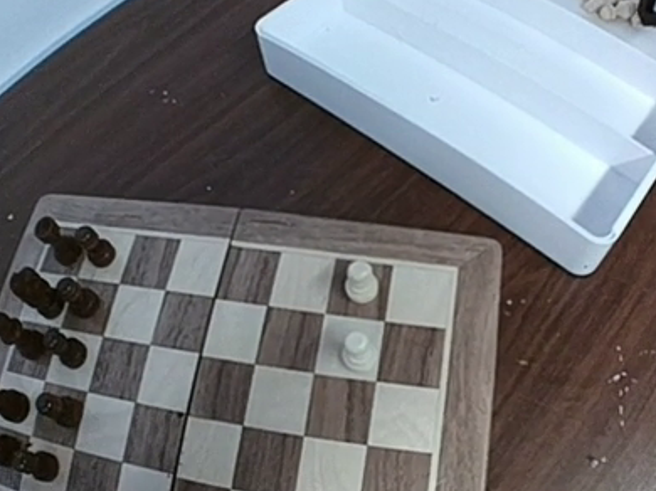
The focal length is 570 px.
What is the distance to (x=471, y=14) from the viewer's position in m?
0.404

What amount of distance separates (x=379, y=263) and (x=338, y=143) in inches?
4.10

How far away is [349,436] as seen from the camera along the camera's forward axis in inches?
9.81

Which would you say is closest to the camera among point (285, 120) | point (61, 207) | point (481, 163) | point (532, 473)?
point (532, 473)

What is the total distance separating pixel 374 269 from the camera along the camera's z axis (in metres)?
0.288

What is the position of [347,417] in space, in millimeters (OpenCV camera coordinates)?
(8, 79, 254)

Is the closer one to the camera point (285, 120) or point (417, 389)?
point (417, 389)

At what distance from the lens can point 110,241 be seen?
315 millimetres

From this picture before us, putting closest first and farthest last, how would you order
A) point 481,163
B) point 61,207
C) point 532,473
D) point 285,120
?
point 532,473 < point 481,163 < point 61,207 < point 285,120

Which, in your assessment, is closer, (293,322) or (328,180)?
(293,322)

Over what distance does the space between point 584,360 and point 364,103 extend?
19.5 cm

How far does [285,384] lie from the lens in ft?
0.867

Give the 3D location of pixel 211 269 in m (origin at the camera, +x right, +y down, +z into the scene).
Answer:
(-0.062, 0.013, 0.298)

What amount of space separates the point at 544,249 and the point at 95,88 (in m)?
0.352

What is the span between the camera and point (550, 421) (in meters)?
0.263

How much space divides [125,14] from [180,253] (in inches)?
11.03

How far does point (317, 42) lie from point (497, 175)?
0.188 m

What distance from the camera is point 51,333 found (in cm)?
26.3

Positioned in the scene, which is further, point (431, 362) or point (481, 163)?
point (481, 163)

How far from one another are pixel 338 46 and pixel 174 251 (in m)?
0.197

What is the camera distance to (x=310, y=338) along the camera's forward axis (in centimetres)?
27.4

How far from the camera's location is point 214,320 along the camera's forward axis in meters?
0.284

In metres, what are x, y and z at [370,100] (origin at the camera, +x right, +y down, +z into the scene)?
(0.024, -0.085, 0.323)
